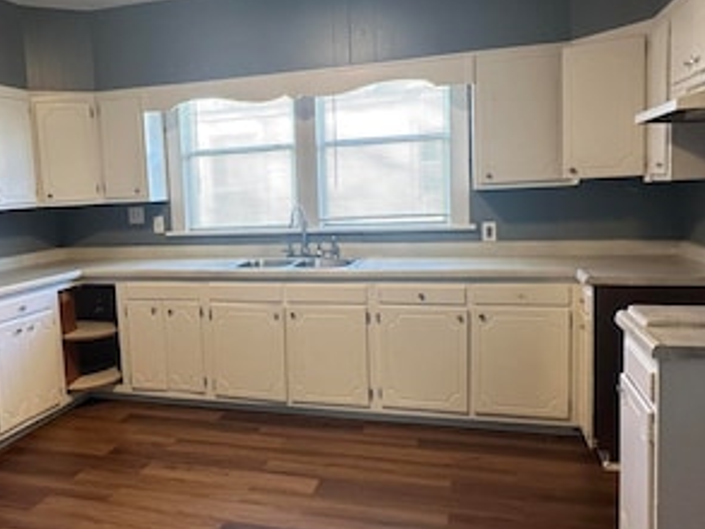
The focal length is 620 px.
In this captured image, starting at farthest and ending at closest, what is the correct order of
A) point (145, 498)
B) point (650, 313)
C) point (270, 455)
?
point (270, 455), point (145, 498), point (650, 313)

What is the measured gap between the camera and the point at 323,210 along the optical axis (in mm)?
4228

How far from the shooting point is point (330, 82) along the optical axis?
3.93 m

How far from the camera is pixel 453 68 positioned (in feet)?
12.4

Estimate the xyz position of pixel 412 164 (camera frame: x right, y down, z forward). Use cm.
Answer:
(35, -65, 412)

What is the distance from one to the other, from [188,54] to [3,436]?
8.82 feet

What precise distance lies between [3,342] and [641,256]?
3.60 m

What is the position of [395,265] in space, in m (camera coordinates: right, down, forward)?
(0.22, 0.00, 3.76)

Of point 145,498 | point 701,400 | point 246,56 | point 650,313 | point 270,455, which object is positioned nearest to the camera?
point 701,400

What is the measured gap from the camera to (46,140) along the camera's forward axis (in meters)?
4.06

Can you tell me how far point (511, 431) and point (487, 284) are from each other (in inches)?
33.4

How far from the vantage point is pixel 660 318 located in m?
2.23

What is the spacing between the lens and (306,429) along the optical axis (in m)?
3.67

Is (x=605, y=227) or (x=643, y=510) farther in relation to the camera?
(x=605, y=227)

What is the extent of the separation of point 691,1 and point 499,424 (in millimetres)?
2224

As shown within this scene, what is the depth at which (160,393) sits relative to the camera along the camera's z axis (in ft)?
13.1

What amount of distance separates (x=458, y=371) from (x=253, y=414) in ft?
4.23

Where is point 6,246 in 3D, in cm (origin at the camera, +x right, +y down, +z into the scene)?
(-245, -13, 406)

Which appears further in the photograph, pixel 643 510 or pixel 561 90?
pixel 561 90

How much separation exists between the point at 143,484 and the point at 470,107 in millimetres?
2818

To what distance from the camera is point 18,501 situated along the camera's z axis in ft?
9.03

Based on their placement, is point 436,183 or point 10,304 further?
point 436,183

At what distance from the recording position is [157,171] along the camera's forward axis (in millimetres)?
4285
